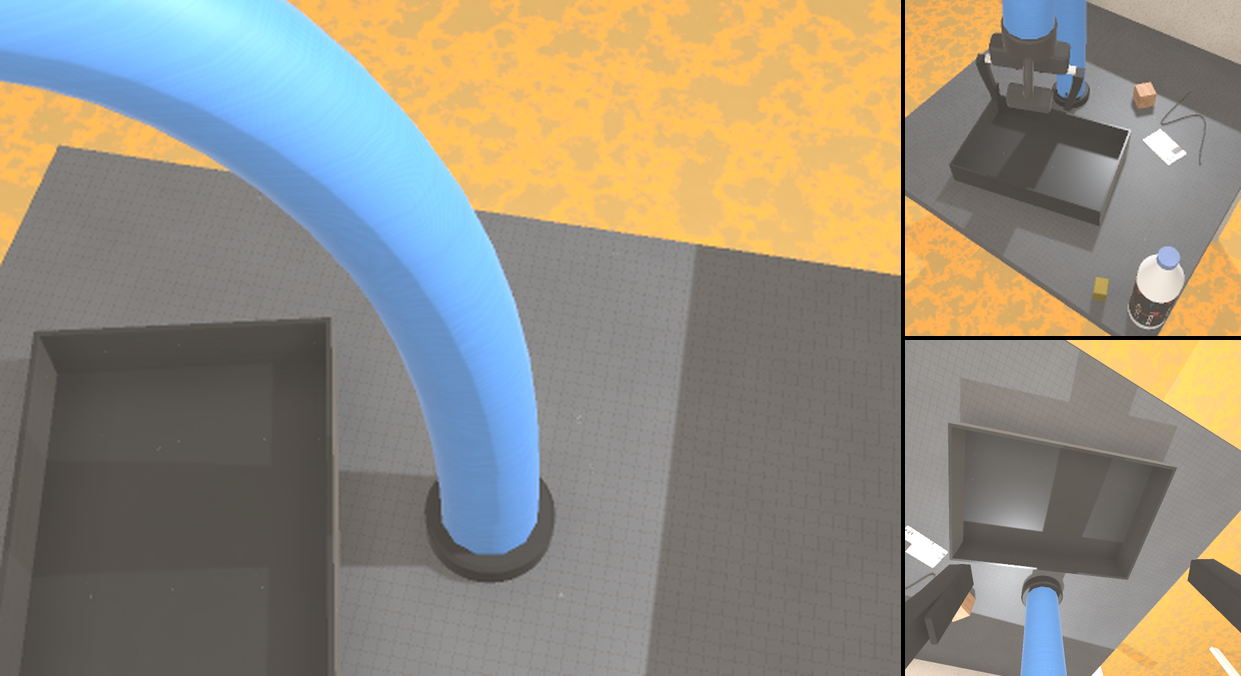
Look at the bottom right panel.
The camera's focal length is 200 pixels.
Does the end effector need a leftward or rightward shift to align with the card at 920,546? The answer is left.
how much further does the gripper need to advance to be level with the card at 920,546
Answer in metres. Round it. Approx. 0.25 m.
